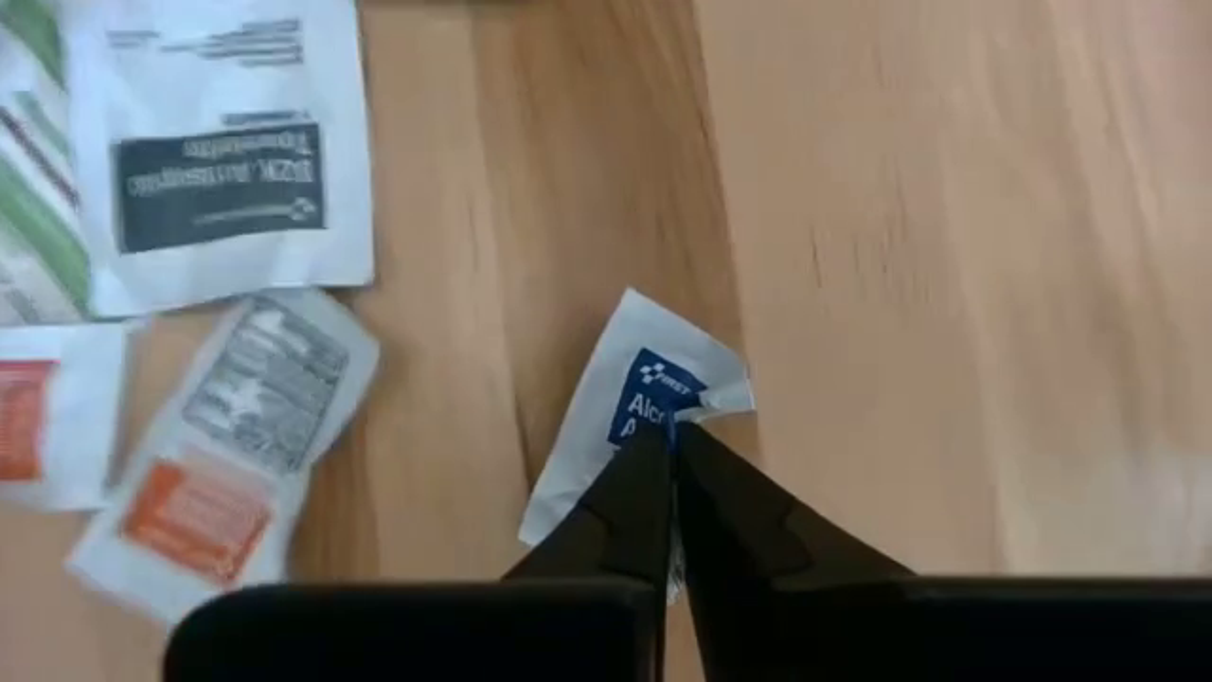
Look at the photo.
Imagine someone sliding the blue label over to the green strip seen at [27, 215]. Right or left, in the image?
left
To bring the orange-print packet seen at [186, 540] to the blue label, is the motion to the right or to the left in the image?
right
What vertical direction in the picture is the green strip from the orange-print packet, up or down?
up
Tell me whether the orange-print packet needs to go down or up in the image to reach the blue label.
up
